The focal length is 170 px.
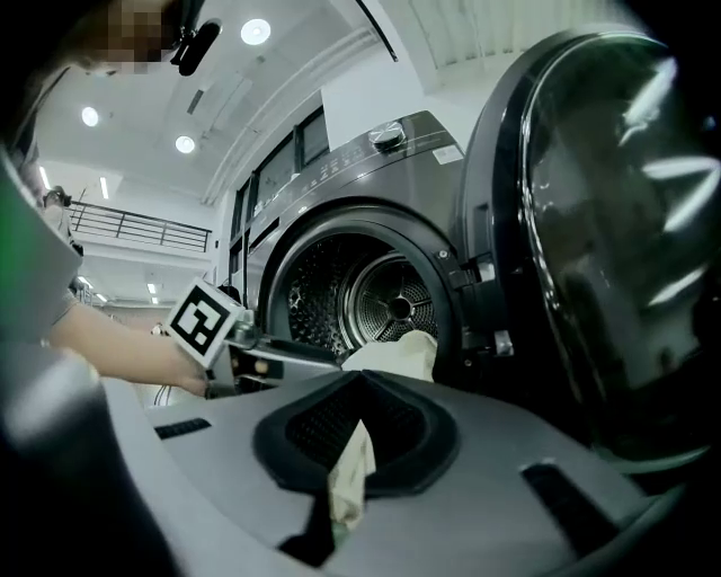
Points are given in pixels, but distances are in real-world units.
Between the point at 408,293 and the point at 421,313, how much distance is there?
0.100 m

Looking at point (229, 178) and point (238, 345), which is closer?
point (238, 345)

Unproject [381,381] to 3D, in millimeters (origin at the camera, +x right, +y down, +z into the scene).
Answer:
(12, 57, 93)

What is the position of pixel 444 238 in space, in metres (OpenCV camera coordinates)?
(0.110, -0.063, 0.204)

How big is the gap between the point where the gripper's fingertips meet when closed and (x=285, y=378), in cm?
10.1

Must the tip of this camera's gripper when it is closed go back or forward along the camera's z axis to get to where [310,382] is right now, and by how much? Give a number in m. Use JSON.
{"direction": "back", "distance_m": 0.021}

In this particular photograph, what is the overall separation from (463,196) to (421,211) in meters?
0.077

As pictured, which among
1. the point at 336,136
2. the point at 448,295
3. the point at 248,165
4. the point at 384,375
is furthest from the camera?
the point at 248,165

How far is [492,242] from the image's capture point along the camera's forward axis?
0.119 metres

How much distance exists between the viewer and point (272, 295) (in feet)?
1.291

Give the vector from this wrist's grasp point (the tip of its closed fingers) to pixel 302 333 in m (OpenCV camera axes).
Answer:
(-0.204, 0.116, 0.482)

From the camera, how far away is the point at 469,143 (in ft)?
0.418

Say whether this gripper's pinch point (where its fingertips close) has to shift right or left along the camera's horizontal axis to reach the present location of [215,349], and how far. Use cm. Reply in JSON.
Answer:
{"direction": "left", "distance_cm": 12.6}

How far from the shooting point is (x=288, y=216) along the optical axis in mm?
349

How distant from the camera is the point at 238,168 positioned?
320.3 centimetres

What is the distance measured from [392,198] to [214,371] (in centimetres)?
30.4

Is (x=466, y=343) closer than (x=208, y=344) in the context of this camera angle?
No

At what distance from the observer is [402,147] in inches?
9.25

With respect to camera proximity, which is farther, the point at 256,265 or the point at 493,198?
the point at 256,265

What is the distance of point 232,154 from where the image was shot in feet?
9.360

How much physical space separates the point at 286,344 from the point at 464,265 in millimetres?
233

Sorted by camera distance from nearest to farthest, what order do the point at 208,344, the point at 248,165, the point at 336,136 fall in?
the point at 208,344 < the point at 336,136 < the point at 248,165

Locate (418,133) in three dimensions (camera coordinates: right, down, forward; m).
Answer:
(0.100, -0.264, 0.225)

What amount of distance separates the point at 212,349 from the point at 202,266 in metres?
5.243

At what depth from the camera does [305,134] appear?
107.74 inches

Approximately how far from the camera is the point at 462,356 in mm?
185

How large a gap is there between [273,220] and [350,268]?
0.423m
